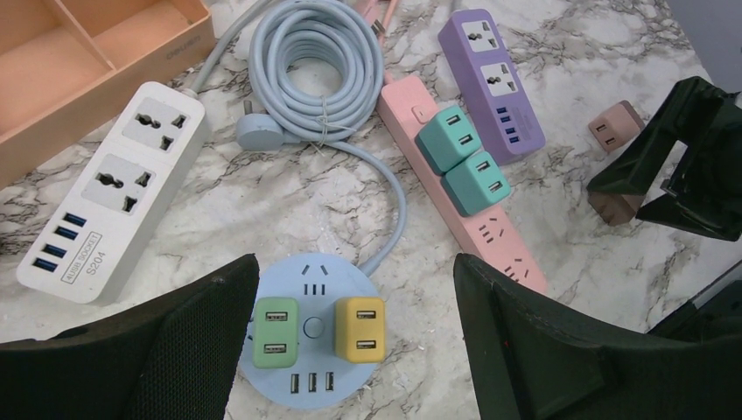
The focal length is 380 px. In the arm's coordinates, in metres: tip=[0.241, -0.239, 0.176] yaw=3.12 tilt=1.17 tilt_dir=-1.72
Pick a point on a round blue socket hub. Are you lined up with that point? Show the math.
Round blue socket hub: at (310, 277)
Where the gripper would land if lowered vertically: (308, 289)
Offset right in the image ≈ 0.001 m
Offset up in the image ≈ 0.008 m
Image right, in the arm's axes = (cos(yaw), sin(yaw)) = (cos(3.12), sin(3.12)) = (-1.000, 0.022)
Image up, in the arm's axes = (-sin(yaw), cos(yaw)) = (-0.022, -1.000)
Move = offset right · image right + offset up · image up = 0.001 · (-1.000, 0.022) + 0.008 · (-0.022, -1.000) = (-0.001, -0.008) m
Target = tip + move = (0.241, -0.239) + (-0.001, -0.008) = (0.240, -0.247) m
Length of the move = √((-0.001)² + (-0.008)²) = 0.008 m
Lined up (within 0.02 m)? 0.008 < 0.02, so yes
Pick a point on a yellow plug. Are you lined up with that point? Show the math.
Yellow plug: at (359, 311)
Where the gripper would land if lowered vertically: (308, 289)
Offset right in the image ≈ 0.026 m
Offset up in the image ≈ -0.016 m
Image right, in the arm's axes = (cos(yaw), sin(yaw)) = (cos(3.12), sin(3.12)) = (-1.000, 0.022)
Image up, in the arm's axes = (-sin(yaw), cos(yaw)) = (-0.022, -1.000)
Move = offset right · image right + offset up · image up = 0.026 · (-1.000, 0.022) + (-0.016) · (-0.022, -1.000) = (-0.026, 0.017) m
Target = tip + move = (0.241, -0.239) + (-0.026, 0.017) = (0.215, -0.222) m
Length of the move = √((-0.026)² + 0.017²) = 0.031 m
Lined up (within 0.02 m)? 0.031 ≥ 0.02, so no
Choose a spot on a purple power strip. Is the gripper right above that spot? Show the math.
Purple power strip: at (487, 80)
Where the gripper would land if lowered vertically: (308, 289)
Offset right in the image ≈ 0.168 m
Offset up in the image ≈ 0.206 m
Image right, in the arm's axes = (cos(yaw), sin(yaw)) = (cos(3.12), sin(3.12)) = (-1.000, 0.022)
Image up, in the arm's axes = (-sin(yaw), cos(yaw)) = (-0.022, -1.000)
Move = offset right · image right + offset up · image up = 0.168 · (-1.000, 0.022) + 0.206 · (-0.022, -1.000) = (-0.173, -0.202) m
Target = tip + move = (0.241, -0.239) + (-0.173, -0.202) = (0.068, -0.441) m
Length of the move = √((-0.173)² + (-0.202)²) = 0.266 m
Lined up (within 0.02 m)? 0.266 ≥ 0.02, so no
